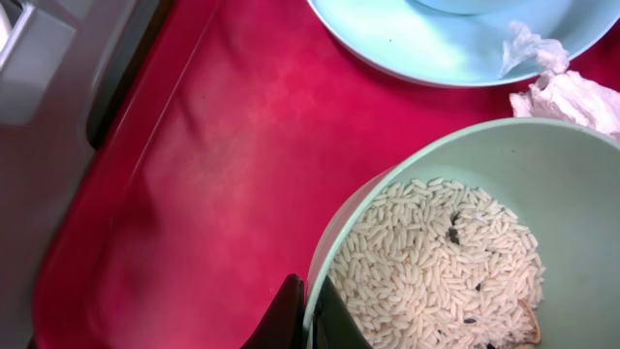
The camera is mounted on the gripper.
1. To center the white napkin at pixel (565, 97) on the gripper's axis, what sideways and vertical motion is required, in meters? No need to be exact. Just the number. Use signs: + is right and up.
(0.12, 0.04)
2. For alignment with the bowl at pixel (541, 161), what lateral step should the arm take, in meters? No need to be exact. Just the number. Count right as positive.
0.08
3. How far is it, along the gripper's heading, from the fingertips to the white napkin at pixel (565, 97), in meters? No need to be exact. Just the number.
0.07
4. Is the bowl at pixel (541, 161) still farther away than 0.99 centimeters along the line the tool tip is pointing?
yes
